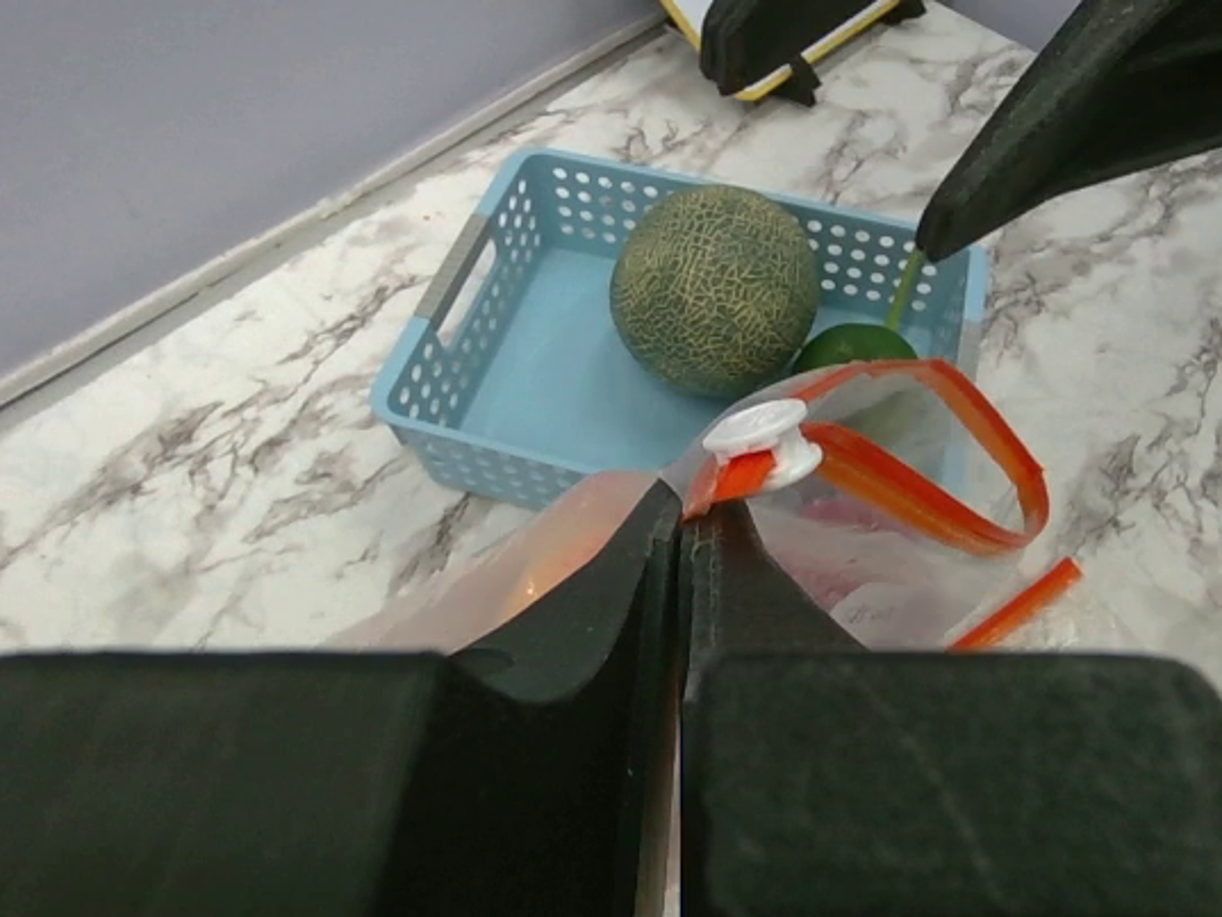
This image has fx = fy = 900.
Before I pick it up, is the grey-green melon wider than 210 mm? Return a boolean. -> false
If you measured from the camera, would the grey-green melon or the blue basket be closer? -> grey-green melon
which is deeper the white slider or the green fruit at [845, 344] -> green fruit
